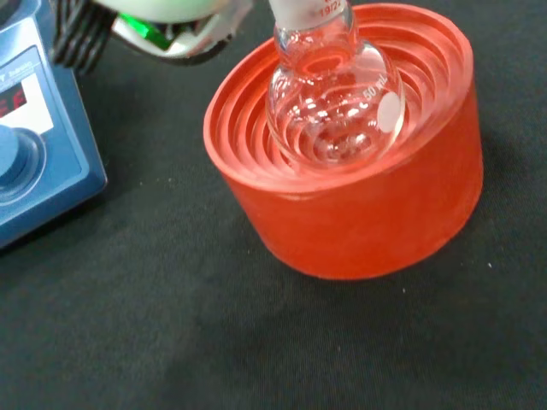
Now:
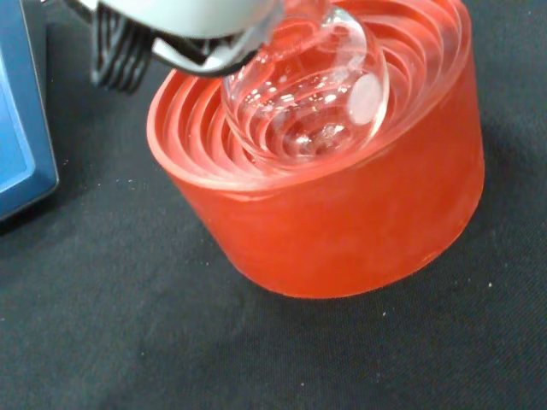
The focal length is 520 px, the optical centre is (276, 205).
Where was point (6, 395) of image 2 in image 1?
[81, 365]
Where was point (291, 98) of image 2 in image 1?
[325, 114]
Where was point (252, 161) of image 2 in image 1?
[289, 164]
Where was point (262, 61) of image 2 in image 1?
[303, 81]
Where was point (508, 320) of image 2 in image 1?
[504, 293]
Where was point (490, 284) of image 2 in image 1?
[489, 265]
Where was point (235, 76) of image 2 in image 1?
[279, 94]
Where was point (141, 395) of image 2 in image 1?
[202, 361]
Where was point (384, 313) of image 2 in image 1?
[403, 290]
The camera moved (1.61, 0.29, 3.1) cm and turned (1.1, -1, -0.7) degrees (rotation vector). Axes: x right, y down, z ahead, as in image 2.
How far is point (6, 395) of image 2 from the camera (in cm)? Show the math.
In image 1: (81, 365)
Lens distortion: small
With the camera's turn undone = (81, 365) rotated by (-1.1, 1, 0.7) degrees = (88, 373)
Parallax in x = 88 − 6 = 82 px
Pixels from centre = 88 − 276 = -188 px
Depth = (focal length × move right − pixels from centre × move ahead) / parallax = (520 × 1.61 − (-188) × 3.1) / 82 = (837.2 − (-582.8)) / 82 = 1420 / 82 = 17.3 cm
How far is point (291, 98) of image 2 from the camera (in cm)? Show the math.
In image 1: (325, 114)
Lens distortion: small
With the camera's turn undone = (325, 114) rotated by (-1.1, 1, 0.7) degrees = (335, 125)
Parallax in x = 335 − 291 = 44 px
Pixels from centre = 335 − 276 = 59 px
Depth = (focal length × move right − pixels from centre × move ahead) / parallax = (520 × 1.61 − 59 × 3.1) / 44 = (837.2 − 182.9) / 44 = 654.3 / 44 = 14.9 cm
